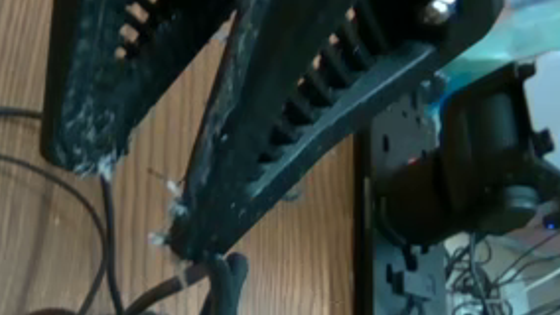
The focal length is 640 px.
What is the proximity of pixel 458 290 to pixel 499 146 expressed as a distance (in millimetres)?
1439

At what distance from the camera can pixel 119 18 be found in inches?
4.99

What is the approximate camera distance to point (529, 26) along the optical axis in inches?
45.74

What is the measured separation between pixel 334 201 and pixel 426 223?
0.274ft

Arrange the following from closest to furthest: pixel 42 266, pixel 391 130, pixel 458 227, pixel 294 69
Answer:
pixel 294 69, pixel 42 266, pixel 458 227, pixel 391 130

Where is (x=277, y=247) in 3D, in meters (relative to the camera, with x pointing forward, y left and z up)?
(0.464, 0.003, -0.066)

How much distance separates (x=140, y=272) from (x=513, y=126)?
0.788ft

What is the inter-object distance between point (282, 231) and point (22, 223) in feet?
0.61

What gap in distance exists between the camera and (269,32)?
9.6cm

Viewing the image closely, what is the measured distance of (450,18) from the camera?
0.406 feet

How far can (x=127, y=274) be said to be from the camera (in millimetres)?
394

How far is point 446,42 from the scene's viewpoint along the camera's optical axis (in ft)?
0.42

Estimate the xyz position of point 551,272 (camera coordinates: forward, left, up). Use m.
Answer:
(1.755, -0.721, -0.313)

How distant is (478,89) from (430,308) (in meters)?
0.17

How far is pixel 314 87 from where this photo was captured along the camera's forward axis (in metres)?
0.12

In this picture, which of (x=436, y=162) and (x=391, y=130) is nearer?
(x=436, y=162)

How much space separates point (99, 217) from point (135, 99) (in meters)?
0.28

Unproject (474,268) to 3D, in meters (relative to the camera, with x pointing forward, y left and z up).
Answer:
(1.790, -0.530, -0.310)

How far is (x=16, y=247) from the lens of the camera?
0.36 m

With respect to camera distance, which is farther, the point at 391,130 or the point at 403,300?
the point at 391,130

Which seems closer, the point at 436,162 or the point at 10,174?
the point at 10,174

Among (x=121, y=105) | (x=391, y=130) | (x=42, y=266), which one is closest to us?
(x=121, y=105)

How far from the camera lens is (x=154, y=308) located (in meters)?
0.39
